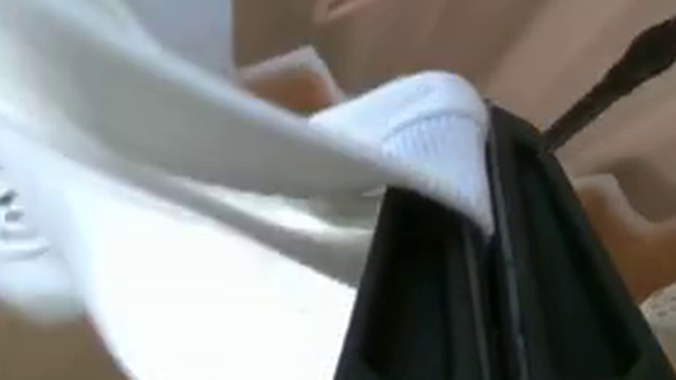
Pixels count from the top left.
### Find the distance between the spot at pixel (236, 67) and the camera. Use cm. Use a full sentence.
The spot at pixel (236, 67) has a depth from the camera of 132.0 centimeters.

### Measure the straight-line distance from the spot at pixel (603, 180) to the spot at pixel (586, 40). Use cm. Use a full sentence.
As the crow flies, the spot at pixel (603, 180) to the spot at pixel (586, 40) is 43.7 centimeters.

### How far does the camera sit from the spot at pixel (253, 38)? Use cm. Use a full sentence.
The camera is separated from the spot at pixel (253, 38) by 122.3 centimeters.

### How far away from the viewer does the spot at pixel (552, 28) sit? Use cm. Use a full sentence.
Measured from the camera, the spot at pixel (552, 28) is 95.9 centimeters away.

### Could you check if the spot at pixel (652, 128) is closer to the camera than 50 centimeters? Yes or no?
No

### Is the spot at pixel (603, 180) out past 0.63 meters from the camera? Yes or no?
Yes

